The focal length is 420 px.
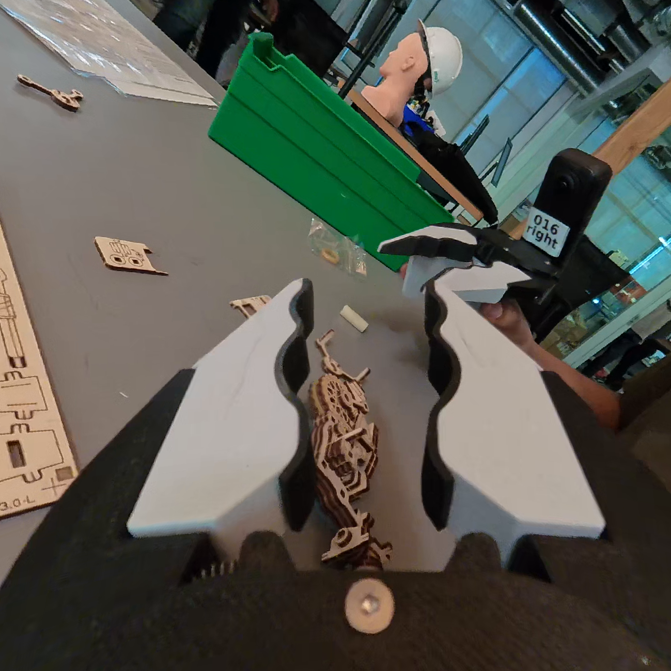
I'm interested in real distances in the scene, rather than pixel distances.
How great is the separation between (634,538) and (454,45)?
184.8cm

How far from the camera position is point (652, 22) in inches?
125.65

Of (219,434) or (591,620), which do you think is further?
(219,434)

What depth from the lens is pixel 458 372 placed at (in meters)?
0.091

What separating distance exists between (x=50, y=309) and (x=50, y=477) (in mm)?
76

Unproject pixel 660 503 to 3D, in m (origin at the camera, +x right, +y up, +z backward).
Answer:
(0.052, -0.027, -0.062)

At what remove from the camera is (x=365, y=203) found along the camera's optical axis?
1.560ft

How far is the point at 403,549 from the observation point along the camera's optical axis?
0.694ft

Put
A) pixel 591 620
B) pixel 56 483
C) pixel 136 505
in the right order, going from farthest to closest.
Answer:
pixel 56 483
pixel 136 505
pixel 591 620

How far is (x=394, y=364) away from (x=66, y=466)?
24.7 centimetres

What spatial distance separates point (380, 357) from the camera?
1.126 ft

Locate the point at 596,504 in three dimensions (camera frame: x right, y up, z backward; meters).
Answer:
(0.042, -0.027, -0.063)

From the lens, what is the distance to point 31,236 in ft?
0.671

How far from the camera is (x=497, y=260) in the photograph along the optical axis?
320mm

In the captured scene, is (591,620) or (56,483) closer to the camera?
(591,620)

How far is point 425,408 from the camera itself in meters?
0.330

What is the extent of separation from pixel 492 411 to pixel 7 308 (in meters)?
0.179

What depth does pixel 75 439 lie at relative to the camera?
154 millimetres

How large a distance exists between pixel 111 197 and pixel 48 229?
5.9 cm

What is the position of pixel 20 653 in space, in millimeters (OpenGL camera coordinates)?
(-36, -37, -55)

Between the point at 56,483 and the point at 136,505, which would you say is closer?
the point at 136,505

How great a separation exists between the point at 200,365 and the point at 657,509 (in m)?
0.090

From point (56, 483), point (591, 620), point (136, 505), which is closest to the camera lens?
point (591, 620)
